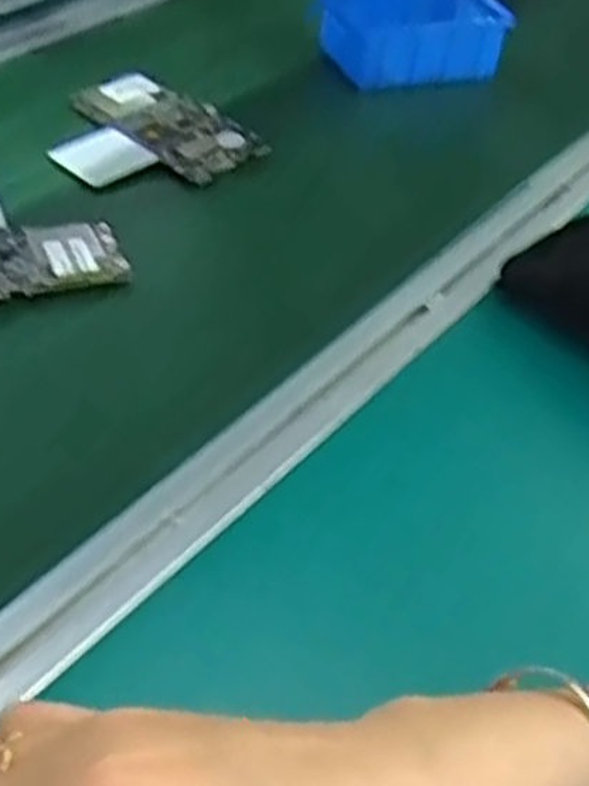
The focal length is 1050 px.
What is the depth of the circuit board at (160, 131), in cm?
77.6
